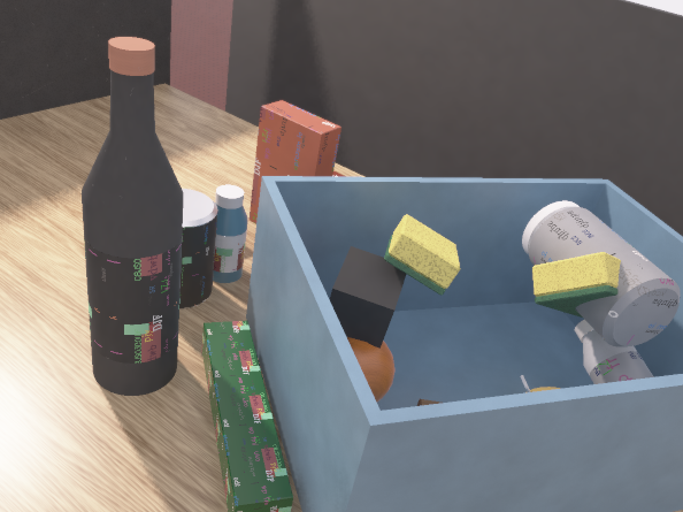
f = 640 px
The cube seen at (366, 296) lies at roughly 0.529 meters from the camera.
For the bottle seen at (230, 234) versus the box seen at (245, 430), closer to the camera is the box.
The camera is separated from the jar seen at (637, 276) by 0.533 meters.
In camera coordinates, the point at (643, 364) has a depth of 0.594 meters.
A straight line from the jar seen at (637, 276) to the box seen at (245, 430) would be 0.347 meters long.
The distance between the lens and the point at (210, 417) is 0.560 meters.
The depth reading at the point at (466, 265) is 0.723 meters.
